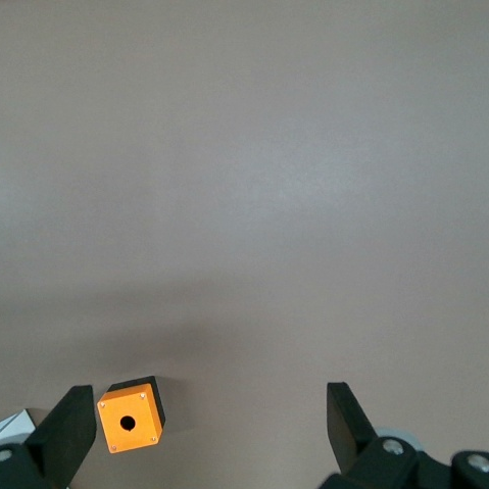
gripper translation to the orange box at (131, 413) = Left 13.5 cm; down 22.0 cm; forward 36.8 cm.
